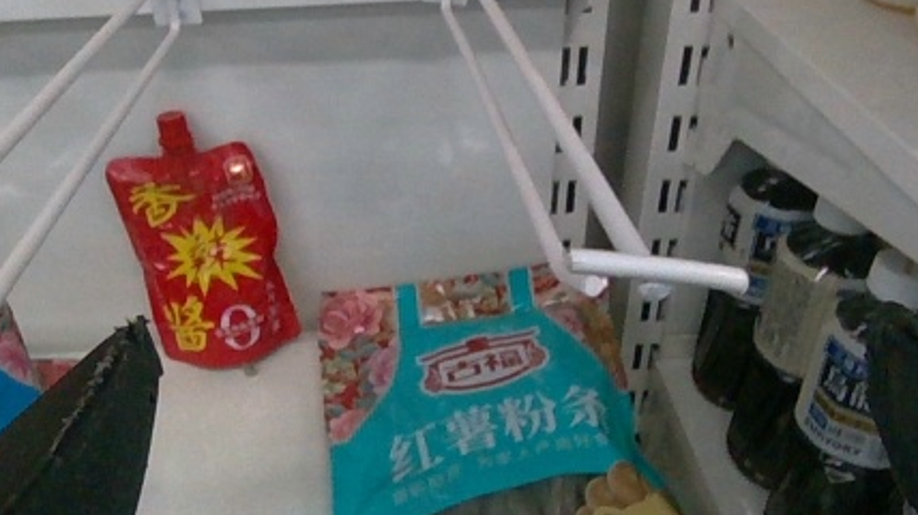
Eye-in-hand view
Q: If I'm looking through this camera, how far away is the red pouch located at (198, 211), in centimetres? Round it. Just the number.
A: 53
Q: Determine the physical width of the red pouch located at (198, 211). Give it in centimetres. Round it. Just the number.
A: 9
